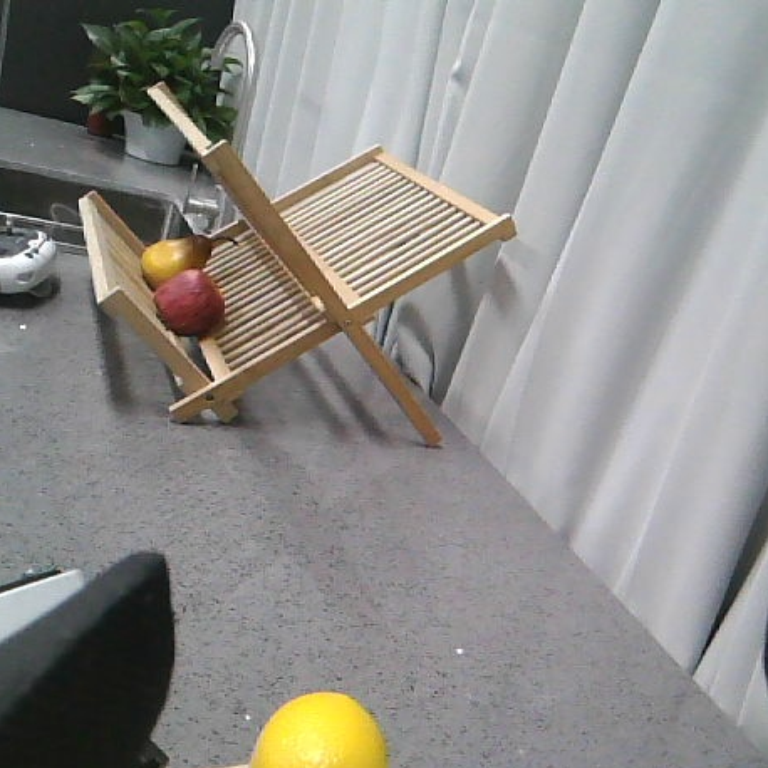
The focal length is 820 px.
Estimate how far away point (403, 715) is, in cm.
52.0
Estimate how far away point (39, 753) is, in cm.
8.0
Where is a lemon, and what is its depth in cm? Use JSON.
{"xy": [321, 747], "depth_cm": 36.6}
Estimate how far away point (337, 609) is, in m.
0.60
